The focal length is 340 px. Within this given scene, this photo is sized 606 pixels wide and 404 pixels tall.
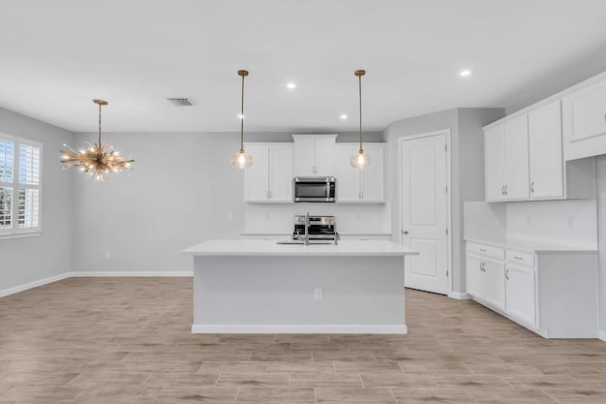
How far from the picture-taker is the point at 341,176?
590cm

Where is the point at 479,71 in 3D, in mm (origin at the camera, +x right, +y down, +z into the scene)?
(1835, -1357, 3499)

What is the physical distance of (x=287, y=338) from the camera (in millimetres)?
3236

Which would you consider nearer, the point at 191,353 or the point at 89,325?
the point at 191,353

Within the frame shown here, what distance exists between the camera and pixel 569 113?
315 cm

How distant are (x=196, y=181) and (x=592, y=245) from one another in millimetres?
5652

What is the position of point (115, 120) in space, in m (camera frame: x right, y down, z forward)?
(-3.05, -1.33, 5.46)

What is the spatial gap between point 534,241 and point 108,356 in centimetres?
458

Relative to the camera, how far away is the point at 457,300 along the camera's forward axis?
457 centimetres

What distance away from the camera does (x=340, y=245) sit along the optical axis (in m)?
3.51

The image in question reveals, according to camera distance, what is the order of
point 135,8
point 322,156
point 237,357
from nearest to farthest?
point 135,8 → point 237,357 → point 322,156

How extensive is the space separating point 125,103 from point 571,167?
5.26 meters

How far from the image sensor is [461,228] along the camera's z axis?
468 cm

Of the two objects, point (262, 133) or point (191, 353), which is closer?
point (191, 353)

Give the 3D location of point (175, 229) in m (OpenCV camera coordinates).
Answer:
(-2.34, 0.50, 6.16)

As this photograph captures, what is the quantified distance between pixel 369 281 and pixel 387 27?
230cm

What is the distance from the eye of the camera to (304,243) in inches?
142

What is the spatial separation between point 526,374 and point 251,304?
2385 mm

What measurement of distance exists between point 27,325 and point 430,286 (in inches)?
198

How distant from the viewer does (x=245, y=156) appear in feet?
11.5

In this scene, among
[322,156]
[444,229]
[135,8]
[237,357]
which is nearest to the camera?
[135,8]

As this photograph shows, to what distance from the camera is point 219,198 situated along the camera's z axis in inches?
243
